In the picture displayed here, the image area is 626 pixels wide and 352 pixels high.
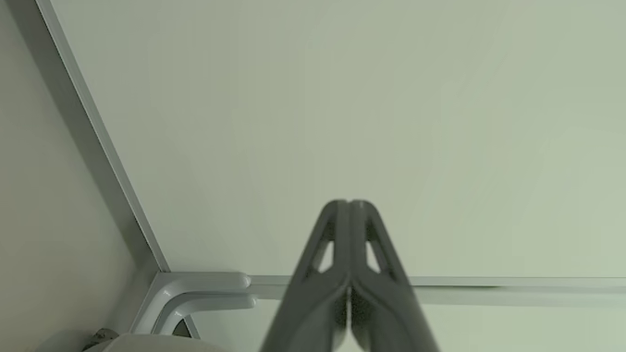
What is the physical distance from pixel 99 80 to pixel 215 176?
22.0 cm

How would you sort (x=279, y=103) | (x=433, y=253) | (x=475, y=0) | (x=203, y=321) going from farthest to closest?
(x=203, y=321)
(x=433, y=253)
(x=279, y=103)
(x=475, y=0)

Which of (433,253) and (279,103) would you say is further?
(433,253)

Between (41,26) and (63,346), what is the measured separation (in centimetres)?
51.6

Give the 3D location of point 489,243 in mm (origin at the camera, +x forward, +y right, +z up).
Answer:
(768, 316, -119)

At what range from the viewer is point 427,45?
23.93 inches

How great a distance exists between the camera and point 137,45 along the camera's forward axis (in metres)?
0.652

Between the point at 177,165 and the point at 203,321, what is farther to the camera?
the point at 203,321

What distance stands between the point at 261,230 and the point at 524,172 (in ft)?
1.487

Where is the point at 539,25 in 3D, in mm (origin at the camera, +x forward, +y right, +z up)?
(571, 291, 193)

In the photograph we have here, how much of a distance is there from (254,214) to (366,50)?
0.339m

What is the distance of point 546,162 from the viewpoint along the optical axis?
0.670 metres

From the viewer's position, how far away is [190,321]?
955 millimetres

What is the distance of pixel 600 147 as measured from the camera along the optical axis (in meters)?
0.643

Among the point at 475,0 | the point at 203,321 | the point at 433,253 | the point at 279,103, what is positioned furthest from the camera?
the point at 203,321

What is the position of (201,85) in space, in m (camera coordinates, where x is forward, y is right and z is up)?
(0.674, -0.159, 0.130)

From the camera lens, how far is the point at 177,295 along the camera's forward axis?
2.968ft

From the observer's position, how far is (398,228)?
0.765 meters

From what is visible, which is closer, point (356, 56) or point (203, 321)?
point (356, 56)

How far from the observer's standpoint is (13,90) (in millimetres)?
679

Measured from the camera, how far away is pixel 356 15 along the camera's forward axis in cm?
60.1

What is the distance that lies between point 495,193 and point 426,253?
166 mm

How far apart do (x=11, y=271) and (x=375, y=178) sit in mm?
557
